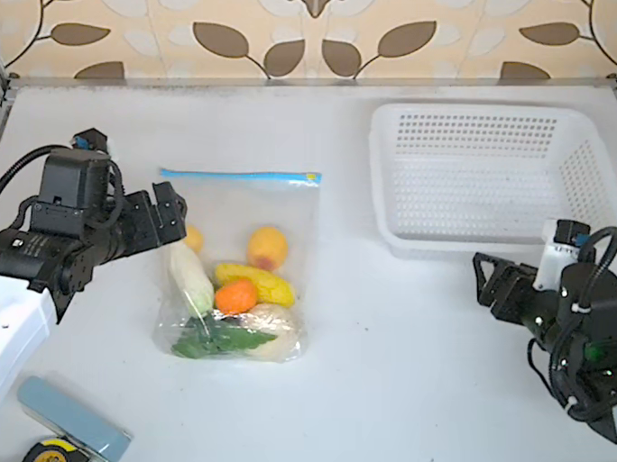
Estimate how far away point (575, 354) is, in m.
0.696
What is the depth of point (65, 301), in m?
0.574
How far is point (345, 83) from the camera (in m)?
1.266
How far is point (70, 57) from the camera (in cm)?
122.6
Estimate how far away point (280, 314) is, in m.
0.877
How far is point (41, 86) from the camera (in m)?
1.231
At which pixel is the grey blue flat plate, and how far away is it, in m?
(66, 414), 0.854 m
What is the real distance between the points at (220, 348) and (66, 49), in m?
0.646
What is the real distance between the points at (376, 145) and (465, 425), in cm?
40.7
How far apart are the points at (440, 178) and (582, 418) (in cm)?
49.1
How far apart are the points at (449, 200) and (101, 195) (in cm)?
62.3
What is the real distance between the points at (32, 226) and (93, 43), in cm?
65.5
